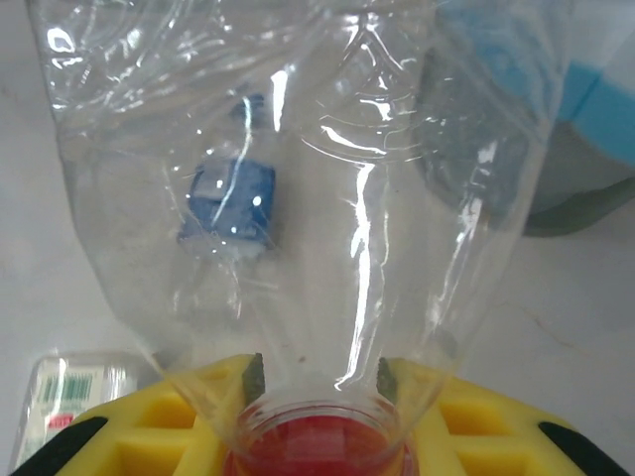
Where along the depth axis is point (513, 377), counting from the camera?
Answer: Close to 0.293 m.
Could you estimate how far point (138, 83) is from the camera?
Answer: About 0.577 m from the camera.
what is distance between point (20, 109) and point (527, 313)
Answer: It comes to 0.537 m.
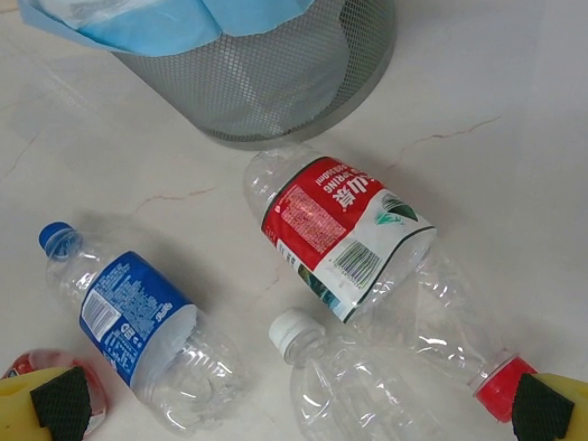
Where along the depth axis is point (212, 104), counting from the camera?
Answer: Close to 0.340 m.
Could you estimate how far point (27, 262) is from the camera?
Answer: About 0.433 m from the camera.
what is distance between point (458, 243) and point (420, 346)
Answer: It comes to 0.073 m.
